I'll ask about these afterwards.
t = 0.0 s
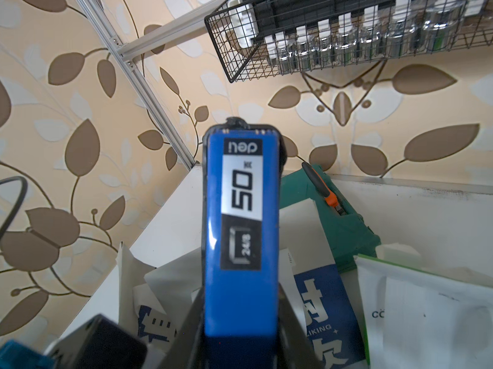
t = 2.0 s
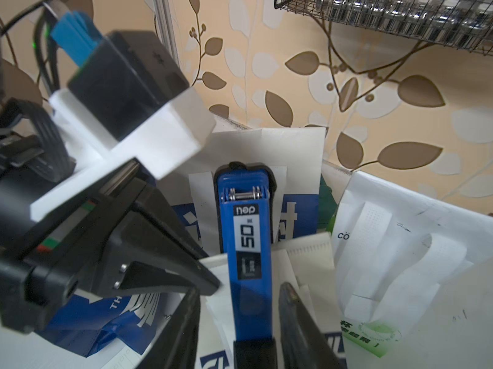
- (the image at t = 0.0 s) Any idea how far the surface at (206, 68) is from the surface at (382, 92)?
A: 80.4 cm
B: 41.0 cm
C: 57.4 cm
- B
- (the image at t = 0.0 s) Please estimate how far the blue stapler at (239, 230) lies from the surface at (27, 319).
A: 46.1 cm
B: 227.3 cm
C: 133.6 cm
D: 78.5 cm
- D
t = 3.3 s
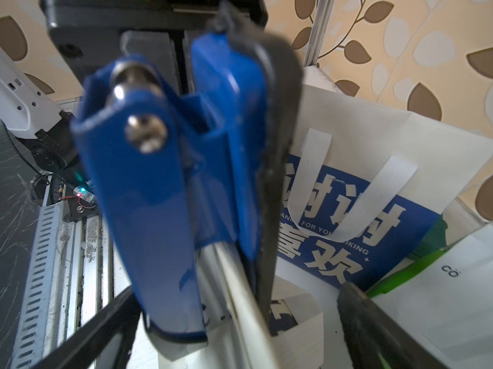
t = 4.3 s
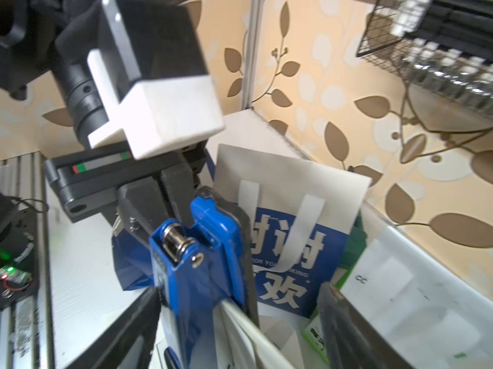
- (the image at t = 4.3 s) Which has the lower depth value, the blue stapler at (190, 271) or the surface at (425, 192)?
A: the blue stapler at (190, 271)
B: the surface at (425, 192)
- A
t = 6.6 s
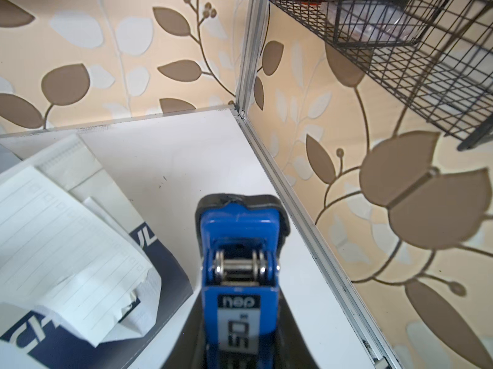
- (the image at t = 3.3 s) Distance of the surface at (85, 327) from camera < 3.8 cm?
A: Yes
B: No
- B
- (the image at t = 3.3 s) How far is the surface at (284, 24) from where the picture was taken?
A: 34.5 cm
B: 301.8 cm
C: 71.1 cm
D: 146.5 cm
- C
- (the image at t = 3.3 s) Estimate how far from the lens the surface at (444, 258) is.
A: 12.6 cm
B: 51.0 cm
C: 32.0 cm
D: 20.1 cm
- D
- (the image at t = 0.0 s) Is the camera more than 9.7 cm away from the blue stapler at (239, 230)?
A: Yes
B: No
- B
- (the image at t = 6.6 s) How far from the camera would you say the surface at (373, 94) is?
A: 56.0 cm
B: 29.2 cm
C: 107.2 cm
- B
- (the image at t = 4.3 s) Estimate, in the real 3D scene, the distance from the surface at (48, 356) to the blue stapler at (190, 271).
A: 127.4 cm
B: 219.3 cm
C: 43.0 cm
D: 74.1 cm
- C
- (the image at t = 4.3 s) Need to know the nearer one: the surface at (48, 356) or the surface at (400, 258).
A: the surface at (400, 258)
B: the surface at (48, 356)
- A
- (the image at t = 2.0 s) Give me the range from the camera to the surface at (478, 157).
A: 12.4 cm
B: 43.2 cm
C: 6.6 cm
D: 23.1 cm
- B
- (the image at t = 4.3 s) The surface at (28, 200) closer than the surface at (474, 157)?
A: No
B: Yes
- A
